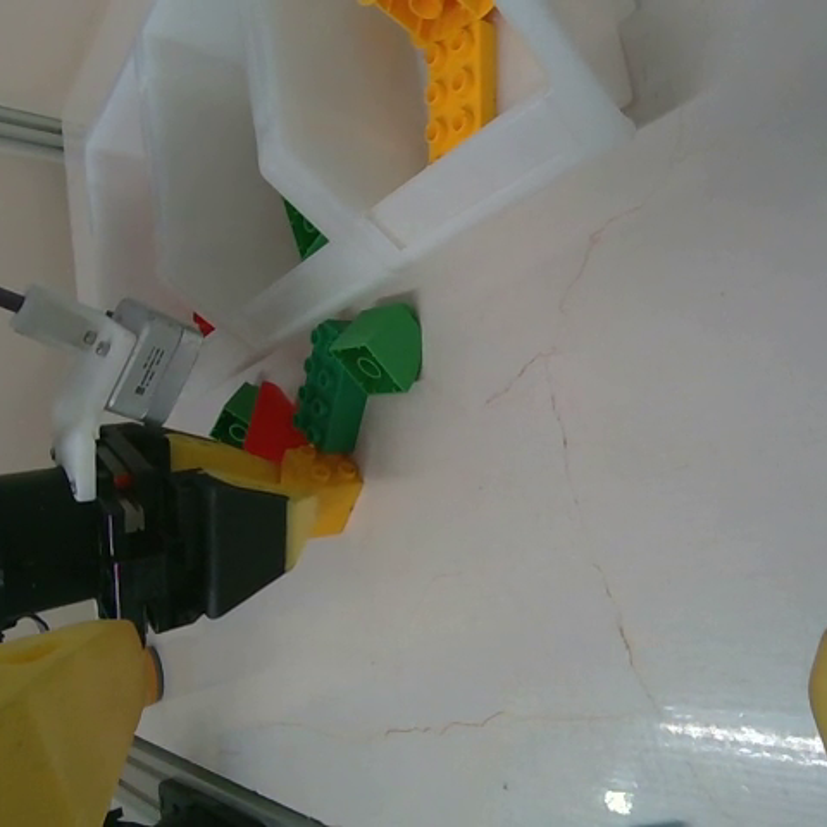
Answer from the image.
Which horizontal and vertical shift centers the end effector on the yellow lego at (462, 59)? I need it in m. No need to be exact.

Left: 0.01 metres / up: 0.08 metres.

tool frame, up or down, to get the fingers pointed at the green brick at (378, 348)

Down.

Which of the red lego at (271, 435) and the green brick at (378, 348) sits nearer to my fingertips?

The green brick.

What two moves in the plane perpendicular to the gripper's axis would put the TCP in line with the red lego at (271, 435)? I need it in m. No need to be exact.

Left: 0.12 metres / down: 0.11 metres.

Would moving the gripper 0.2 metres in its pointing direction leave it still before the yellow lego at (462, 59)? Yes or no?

Yes.

